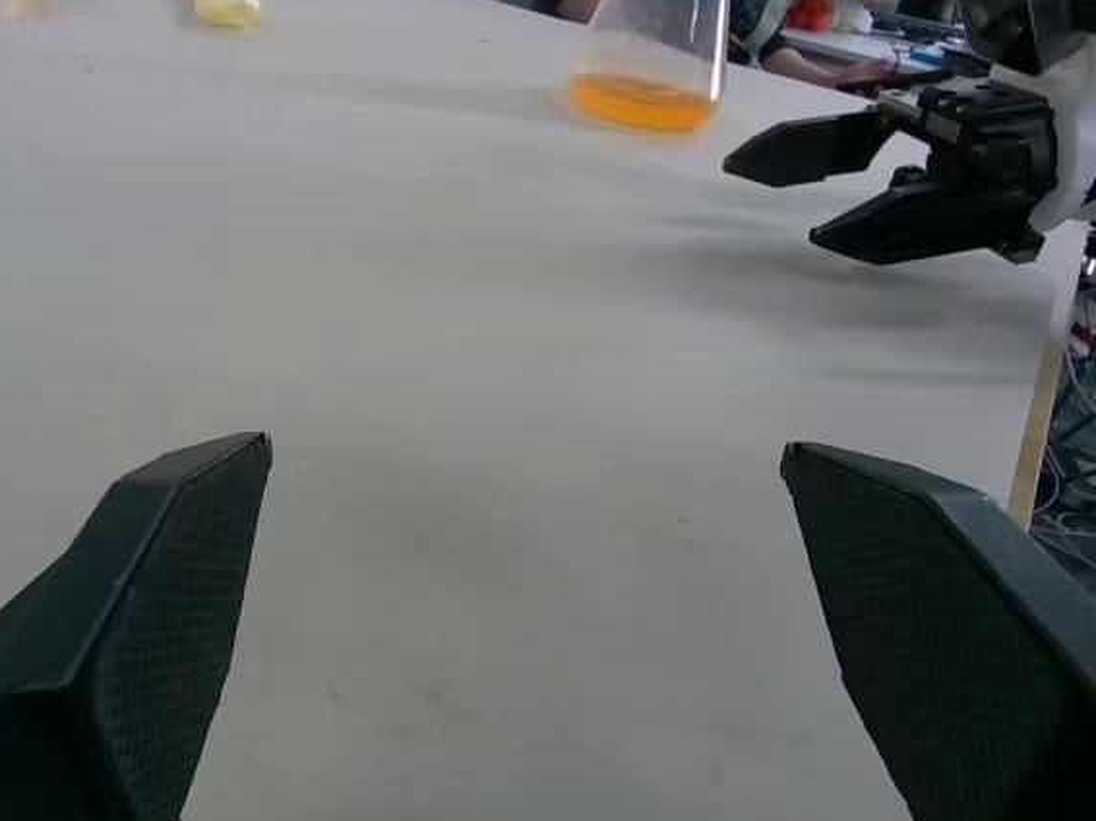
From one end to the other, the orange liquid is roughly eighty-eight millimetres.
The distance between the lens and the orange liquid is four hundred sixty-six millimetres.
